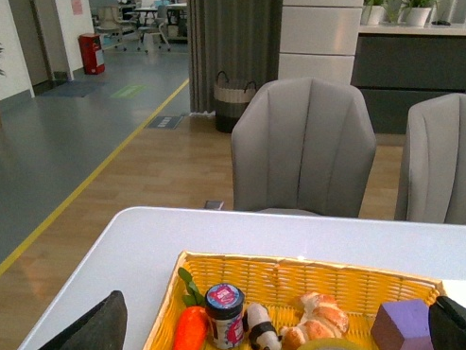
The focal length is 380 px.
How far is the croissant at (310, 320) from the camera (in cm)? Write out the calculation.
True size ≈ 8.3 cm
Opposite edges: (281, 331), (340, 309)
Size in the image = √((340 − 281)² + (331 − 309)²) = 63 px
Depth = focal length × true size / size in the image = 380 × 8.3 / 63 = 50.1 cm
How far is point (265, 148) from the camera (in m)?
1.076
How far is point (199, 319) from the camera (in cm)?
48.8
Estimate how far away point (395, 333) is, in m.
0.462
